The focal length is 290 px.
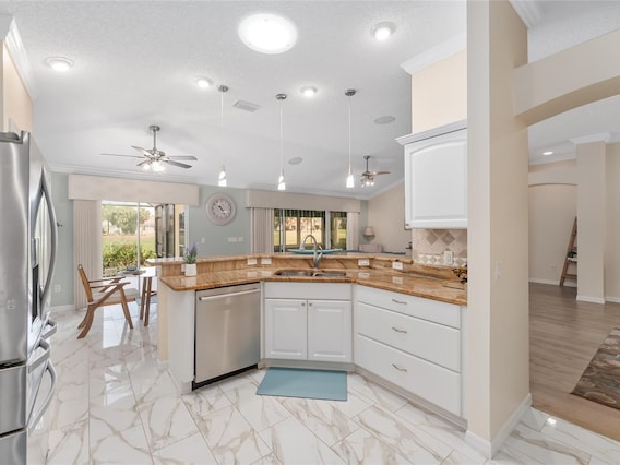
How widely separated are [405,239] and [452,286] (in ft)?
21.0

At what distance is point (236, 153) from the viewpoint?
5.29m

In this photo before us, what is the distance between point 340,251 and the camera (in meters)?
4.35

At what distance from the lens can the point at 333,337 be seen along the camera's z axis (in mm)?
2679

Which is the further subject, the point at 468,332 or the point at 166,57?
the point at 166,57

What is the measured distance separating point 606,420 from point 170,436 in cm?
298

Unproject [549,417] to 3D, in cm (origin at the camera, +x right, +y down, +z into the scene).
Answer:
(170, 132, 206)

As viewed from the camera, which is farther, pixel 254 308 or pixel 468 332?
pixel 254 308

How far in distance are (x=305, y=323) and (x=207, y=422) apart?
1.07m

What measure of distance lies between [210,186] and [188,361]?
476cm

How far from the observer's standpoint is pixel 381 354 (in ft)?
7.93

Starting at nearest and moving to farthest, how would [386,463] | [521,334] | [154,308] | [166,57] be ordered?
[386,463] → [521,334] → [166,57] → [154,308]

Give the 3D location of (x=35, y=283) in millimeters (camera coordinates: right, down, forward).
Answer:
(-1266, 234, 1335)

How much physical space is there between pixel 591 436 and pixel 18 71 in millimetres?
4978

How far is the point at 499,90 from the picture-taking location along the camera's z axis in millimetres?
1813

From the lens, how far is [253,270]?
3291 mm

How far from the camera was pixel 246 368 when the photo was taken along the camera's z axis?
8.86ft

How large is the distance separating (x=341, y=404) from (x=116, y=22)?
3315 mm

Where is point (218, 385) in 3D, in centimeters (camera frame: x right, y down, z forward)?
(-79, 133, 251)

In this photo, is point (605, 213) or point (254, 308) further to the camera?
point (605, 213)

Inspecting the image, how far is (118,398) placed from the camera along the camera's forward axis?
234cm

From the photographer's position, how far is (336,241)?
9.05 meters

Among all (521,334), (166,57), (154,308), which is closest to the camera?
(521,334)
